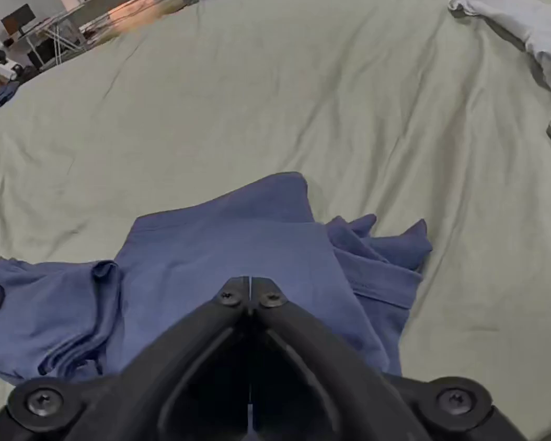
Q1. What's the distance to point (351, 103) from the camera position (cm)? A rough figure will do. Number only.
A1. 29

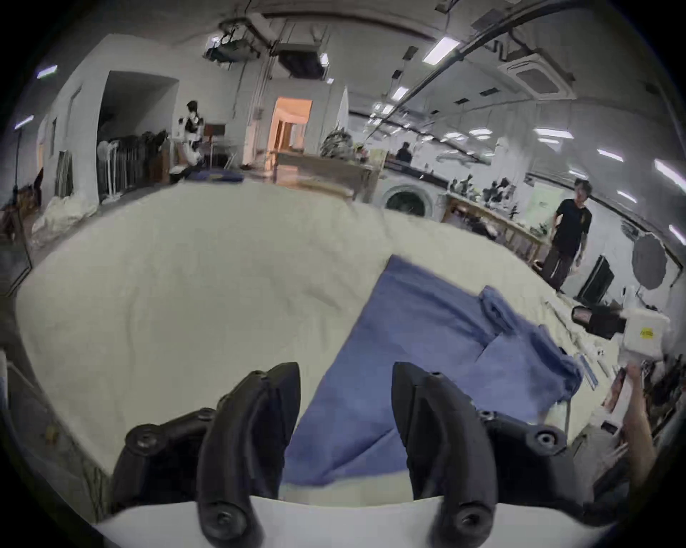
Q2. What's the distance to point (358, 171) from the camera position (cm)? A rough figure will do. Number only.
A2. 150

